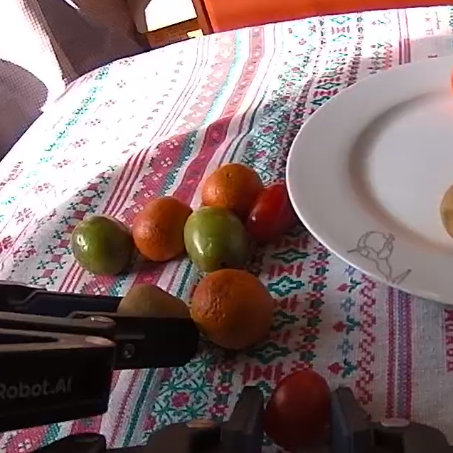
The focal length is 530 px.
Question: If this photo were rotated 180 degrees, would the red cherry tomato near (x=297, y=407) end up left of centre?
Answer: Yes.

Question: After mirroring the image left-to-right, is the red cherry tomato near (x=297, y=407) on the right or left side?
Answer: Left.

